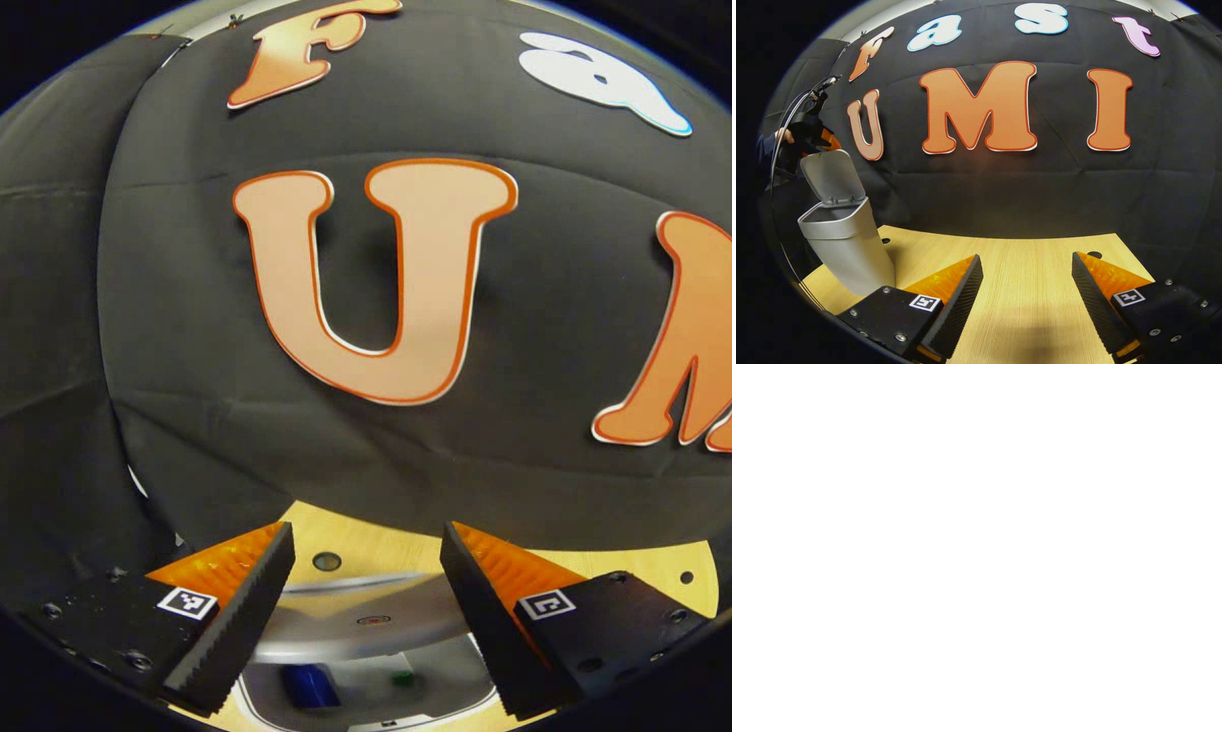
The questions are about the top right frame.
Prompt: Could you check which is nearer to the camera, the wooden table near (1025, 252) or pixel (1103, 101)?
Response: Pixel (1103, 101).

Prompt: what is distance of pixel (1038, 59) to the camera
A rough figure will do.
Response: About 0.40 m.

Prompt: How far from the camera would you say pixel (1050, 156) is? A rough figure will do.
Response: About 0.50 m.

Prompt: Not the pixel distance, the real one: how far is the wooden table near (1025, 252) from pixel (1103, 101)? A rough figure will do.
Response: About 0.62 m.

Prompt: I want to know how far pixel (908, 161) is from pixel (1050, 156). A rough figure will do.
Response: About 0.48 m.

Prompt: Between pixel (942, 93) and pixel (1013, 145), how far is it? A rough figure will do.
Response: About 0.29 m.

